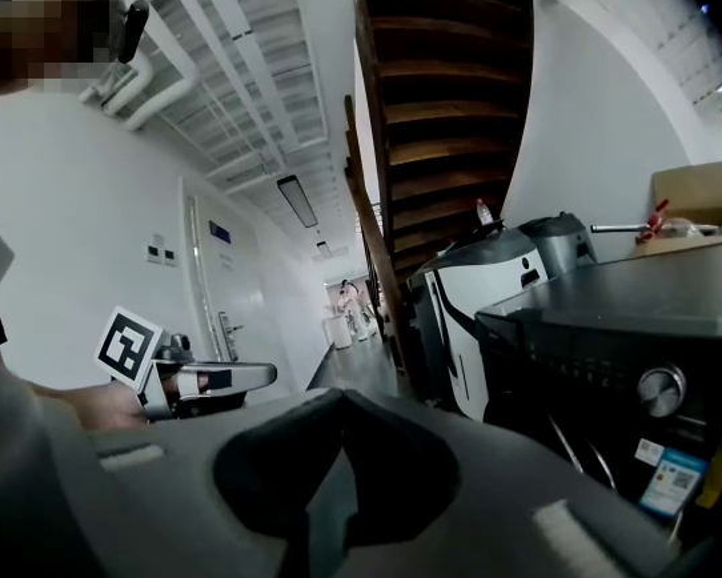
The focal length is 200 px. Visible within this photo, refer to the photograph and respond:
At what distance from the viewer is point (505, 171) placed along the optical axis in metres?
1.57

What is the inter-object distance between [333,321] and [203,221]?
3.02 metres

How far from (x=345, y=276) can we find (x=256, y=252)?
246.0 centimetres

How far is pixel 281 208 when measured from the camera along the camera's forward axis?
9.012 ft

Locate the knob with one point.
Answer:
(658,386)

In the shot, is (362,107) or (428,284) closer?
(428,284)

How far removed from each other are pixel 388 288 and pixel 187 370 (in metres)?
1.88

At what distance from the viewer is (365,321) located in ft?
12.91

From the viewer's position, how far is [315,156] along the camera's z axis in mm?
1963

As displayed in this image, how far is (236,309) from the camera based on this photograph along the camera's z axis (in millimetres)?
1381

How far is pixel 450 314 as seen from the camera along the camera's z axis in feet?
3.10

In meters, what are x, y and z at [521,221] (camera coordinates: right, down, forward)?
(1.577, -0.650, 1.664)

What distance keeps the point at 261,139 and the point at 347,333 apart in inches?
133.90

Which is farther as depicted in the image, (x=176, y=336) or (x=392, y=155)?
(x=392, y=155)

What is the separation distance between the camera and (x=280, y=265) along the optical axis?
8.929ft

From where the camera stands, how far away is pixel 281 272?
2.71m

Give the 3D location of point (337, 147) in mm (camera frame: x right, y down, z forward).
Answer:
(-201, -1372, 1704)

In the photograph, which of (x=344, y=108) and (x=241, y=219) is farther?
(x=241, y=219)
